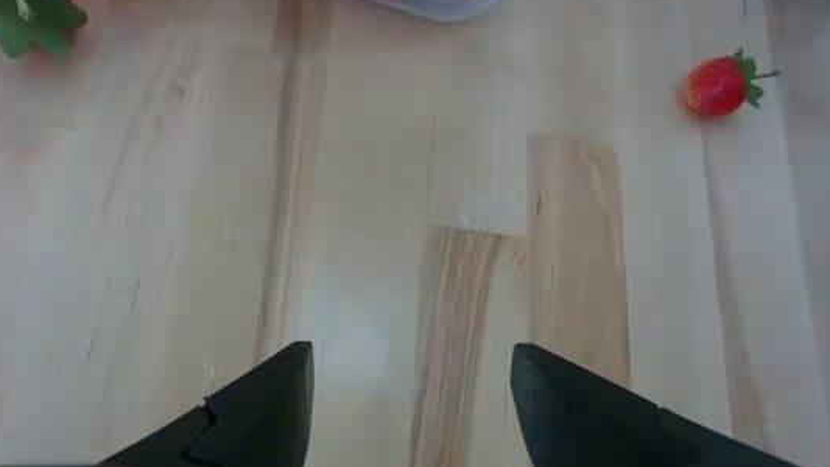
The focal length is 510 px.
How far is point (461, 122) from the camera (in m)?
0.211
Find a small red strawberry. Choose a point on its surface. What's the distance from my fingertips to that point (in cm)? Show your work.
Where the fingertips would meet: at (415, 364), depth ≈ 11.0 cm
Small red strawberry: at (718, 89), depth ≈ 22.5 cm
Forward = object depth - fingertip depth = 22.5 - 11.0 = 11.5 cm
Right of the fingertips ≈ 14.8 cm
Down from the fingertips ≈ -10.3 cm
Straight-line distance = sqrt(forward^2 + right^2 + down^2) = sqrt(11.5^2 + 14.8^2 + (-10.3)^2) = 21.4 cm
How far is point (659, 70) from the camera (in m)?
0.237
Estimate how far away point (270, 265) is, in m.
0.182
